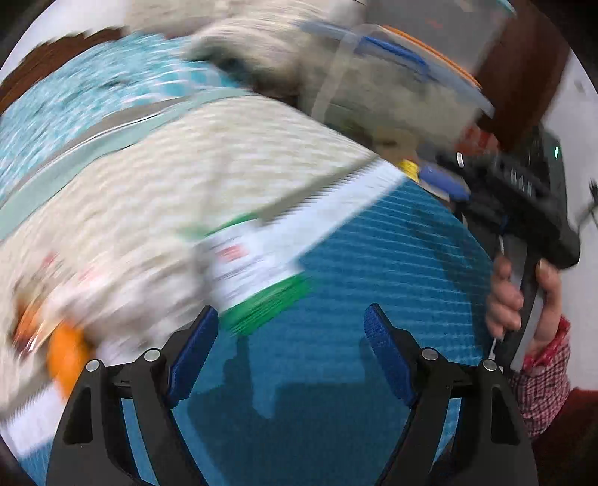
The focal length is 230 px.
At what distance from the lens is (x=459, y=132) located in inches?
14.07

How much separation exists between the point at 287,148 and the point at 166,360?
287mm

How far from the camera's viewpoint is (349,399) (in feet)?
0.45

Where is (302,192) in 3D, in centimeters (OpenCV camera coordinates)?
(1.0, -6.3, 24.0)

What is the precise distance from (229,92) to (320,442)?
0.55 metres

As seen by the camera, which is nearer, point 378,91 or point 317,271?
point 317,271

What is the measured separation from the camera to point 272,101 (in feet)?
1.24

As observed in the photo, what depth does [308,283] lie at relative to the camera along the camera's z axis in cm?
18.2

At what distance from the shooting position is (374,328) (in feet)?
0.33

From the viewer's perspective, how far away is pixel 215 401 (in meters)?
0.12

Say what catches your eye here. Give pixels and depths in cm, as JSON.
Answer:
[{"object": "cream quilt", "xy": [150, 194], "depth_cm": 21.6}]

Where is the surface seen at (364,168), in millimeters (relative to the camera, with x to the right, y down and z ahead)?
(95, -111, 282)

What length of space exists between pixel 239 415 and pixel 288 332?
7.1cm

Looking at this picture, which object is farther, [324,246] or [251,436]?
[324,246]

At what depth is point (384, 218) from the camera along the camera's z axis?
9.26 inches

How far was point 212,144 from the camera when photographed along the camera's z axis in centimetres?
27.2

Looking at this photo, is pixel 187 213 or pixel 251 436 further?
pixel 187 213

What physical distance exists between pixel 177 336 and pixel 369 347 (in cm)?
13.8
